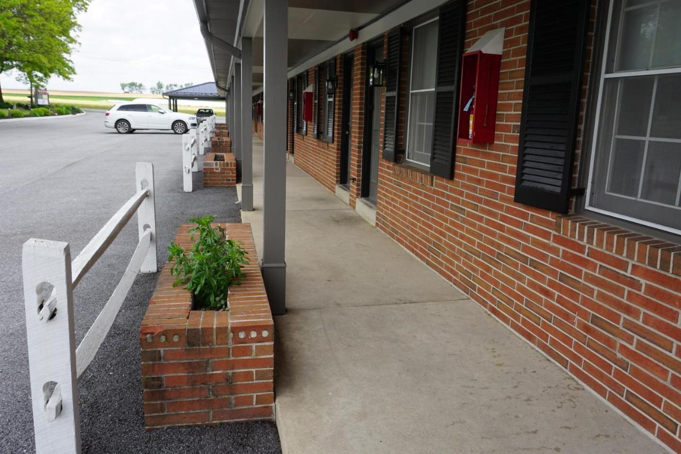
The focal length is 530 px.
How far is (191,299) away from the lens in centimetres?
302

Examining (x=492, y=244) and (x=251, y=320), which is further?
(x=492, y=244)

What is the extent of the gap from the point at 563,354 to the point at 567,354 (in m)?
0.04

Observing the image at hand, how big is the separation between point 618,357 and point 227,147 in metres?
13.3

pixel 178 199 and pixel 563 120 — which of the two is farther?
pixel 178 199

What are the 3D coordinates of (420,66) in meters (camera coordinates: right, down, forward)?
(0.86, -1.72, 5.69)

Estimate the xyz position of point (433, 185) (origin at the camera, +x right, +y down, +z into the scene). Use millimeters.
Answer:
(886, -396, 5078)

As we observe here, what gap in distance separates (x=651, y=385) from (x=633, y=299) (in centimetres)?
41

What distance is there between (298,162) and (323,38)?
5.17m

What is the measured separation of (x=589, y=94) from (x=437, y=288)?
2137mm

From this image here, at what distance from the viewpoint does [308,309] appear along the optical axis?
4059 mm

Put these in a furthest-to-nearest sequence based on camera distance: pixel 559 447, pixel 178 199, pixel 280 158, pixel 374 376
1. pixel 178 199
2. pixel 280 158
3. pixel 374 376
4. pixel 559 447

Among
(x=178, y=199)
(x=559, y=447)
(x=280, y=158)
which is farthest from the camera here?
(x=178, y=199)

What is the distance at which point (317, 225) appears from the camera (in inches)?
273

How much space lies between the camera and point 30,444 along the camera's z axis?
2502 mm

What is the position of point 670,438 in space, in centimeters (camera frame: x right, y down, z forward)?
(151, 97, 243)

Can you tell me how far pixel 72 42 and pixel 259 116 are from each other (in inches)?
777

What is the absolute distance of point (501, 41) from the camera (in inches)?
149

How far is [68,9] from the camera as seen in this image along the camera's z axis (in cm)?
3591

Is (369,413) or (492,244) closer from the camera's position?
(369,413)

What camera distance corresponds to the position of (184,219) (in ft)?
24.2

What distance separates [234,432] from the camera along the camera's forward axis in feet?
8.60

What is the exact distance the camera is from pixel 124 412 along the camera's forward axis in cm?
277
